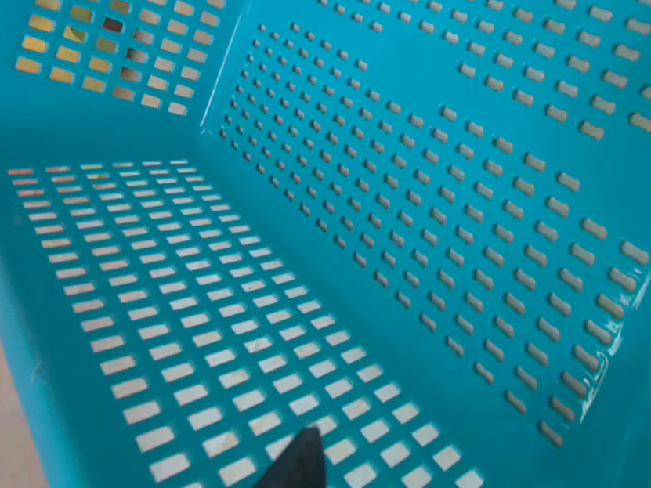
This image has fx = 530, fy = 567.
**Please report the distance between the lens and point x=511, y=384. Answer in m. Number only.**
0.173

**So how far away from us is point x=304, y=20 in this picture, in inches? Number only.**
10.5

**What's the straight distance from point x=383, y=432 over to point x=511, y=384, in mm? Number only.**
44

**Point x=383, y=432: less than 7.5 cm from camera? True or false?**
false

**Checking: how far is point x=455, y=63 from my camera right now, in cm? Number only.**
19.5

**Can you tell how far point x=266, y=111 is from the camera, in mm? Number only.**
289

